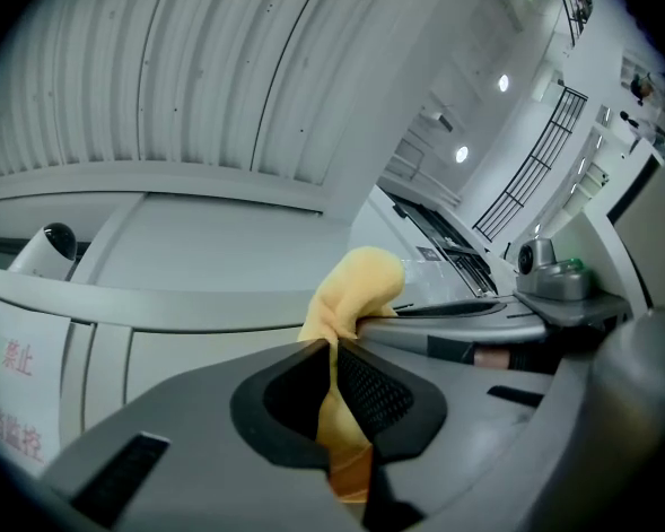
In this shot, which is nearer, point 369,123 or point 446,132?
point 369,123

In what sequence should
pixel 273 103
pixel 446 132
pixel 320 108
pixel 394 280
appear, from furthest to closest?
pixel 446 132
pixel 320 108
pixel 273 103
pixel 394 280

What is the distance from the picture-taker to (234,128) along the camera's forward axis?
0.71 meters

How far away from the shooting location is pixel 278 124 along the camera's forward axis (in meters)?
0.78

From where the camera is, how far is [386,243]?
4.213 ft

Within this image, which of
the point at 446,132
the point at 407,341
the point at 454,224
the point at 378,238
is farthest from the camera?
the point at 454,224

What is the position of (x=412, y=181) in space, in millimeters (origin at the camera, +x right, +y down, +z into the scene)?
(2139, -2229, 3977)

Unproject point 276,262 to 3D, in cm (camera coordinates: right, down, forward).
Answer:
(-25.3, -1.4, 74.5)

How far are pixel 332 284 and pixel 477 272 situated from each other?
12.870 ft

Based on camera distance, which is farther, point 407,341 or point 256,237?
point 256,237

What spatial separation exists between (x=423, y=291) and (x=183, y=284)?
0.77 meters

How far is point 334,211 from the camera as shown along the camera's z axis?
3.636 ft

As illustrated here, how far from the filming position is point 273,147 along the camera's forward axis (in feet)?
2.89

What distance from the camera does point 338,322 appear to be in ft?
0.37

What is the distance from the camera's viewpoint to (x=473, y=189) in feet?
14.73

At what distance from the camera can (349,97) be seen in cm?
73.7

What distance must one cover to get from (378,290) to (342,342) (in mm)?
41

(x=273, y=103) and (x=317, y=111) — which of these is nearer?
(x=273, y=103)

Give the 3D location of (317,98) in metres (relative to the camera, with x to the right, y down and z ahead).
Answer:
(-0.083, -0.948, 0.718)

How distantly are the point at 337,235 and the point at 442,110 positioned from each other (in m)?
4.79

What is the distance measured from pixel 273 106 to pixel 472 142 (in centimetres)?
613.9

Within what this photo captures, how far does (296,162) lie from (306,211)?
13.37 inches

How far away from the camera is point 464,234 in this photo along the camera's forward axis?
4215 millimetres
